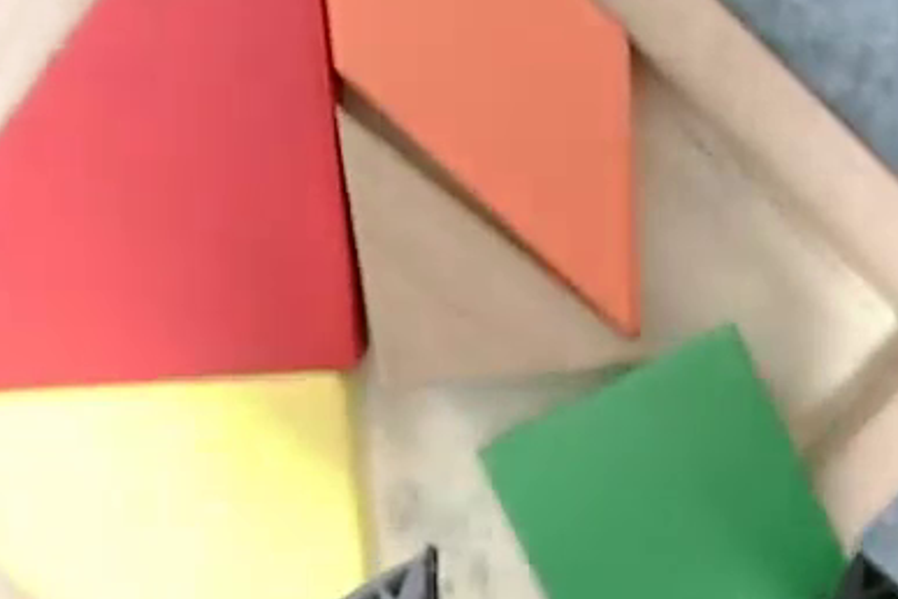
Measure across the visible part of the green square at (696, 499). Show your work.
True size ≈ 3.6 cm
Opposite edges: (536, 576), (798, 451)
Size in the image = √((798 - 536)² + (576 - 451)²) = 290 px
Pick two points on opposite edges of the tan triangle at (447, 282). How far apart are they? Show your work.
True size ≈ 2.3 cm
Opposite edges: (377, 367), (494, 226)
Size in the image = √((494 - 377)² + (367 - 226)²) = 183 px
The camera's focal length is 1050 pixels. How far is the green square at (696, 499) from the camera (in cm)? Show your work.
Depth = focal length × true size / size in the image = 1050 × 3.6 / 290 = 13.0 cm
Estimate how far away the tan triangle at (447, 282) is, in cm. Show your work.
Depth = focal length × true size / size in the image = 1050 × 2.3 / 183 = 13.2 cm
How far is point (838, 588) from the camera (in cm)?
11.7
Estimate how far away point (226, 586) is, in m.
0.140
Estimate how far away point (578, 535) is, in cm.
13.0
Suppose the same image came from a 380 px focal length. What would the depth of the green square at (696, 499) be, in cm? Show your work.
Depth = focal length × true size / size in the image = 380 × 3.6 / 290 = 4.7 cm
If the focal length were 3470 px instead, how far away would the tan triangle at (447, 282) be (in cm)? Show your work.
Depth = focal length × true size / size in the image = 3470 × 2.3 / 183 = 43.6 cm
